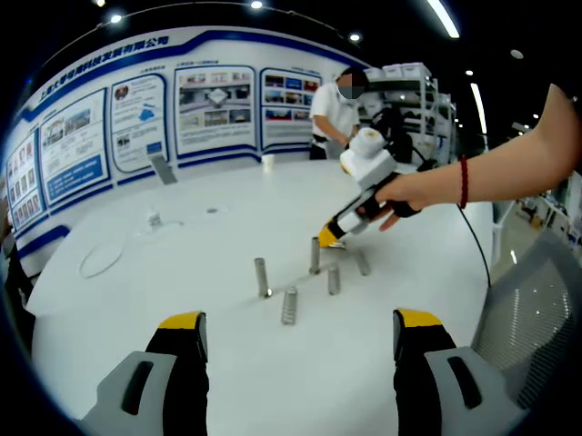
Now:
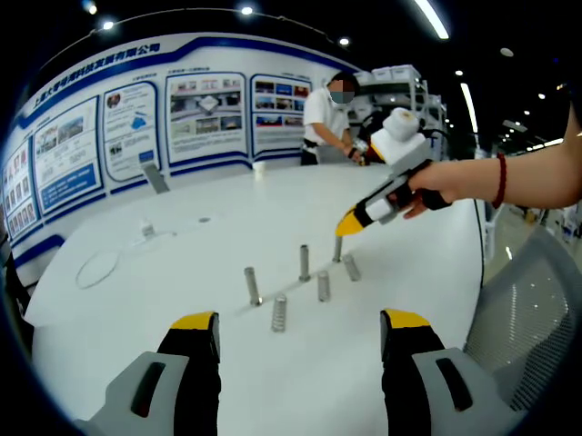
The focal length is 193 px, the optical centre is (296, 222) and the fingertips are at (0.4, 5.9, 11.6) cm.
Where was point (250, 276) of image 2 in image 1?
[260, 267]
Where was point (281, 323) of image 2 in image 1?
[291, 316]
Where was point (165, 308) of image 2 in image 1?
[168, 299]
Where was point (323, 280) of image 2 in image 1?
[333, 273]
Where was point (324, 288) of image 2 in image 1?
[334, 281]
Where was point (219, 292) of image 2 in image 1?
[224, 285]
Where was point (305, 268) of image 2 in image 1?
[315, 260]
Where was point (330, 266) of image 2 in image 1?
[340, 260]
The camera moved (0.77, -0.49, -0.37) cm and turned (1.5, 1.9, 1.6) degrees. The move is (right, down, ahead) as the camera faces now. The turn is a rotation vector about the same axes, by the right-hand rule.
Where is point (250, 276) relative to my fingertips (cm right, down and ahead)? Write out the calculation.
In image 1: (260, 267)
Lens distortion: small
With the camera's turn undone = (260, 267) rotated by (-1.5, -1.9, -1.6) degrees = (254, 274)
Parallax in x = 254 - 250 = 4 px, too small to triangulate
Depth ≈ 21.6 cm
Right of the camera ≈ -5.4 cm
Down from the camera ≈ 6.3 cm
Offset = (right, down, depth) - fingertips = (-5.4, 6.3, 21.6) - (0.4, 5.9, 11.6) = (-5.8, 0.4, 10.0) cm
Would the fingertips close on that exact spot? no
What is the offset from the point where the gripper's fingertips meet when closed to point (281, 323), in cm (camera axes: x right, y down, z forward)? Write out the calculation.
In image 1: (291, 316)
Lens distortion: small
With the camera's turn undone = (291, 316) rotated by (-1.5, -1.9, -1.6) degrees = (287, 323)
Parallax in x = 287 - 281 = 6 px, too small to triangulate
Depth ≈ 20.8 cm
Right of the camera ≈ -1.8 cm
Down from the camera ≈ 12.0 cm
Offset = (right, down, depth) - fingertips = (-1.8, 12.0, 20.8) - (0.4, 5.9, 11.6) = (-2.2, 6.1, 9.2) cm
Would the fingertips close on that exact spot? no
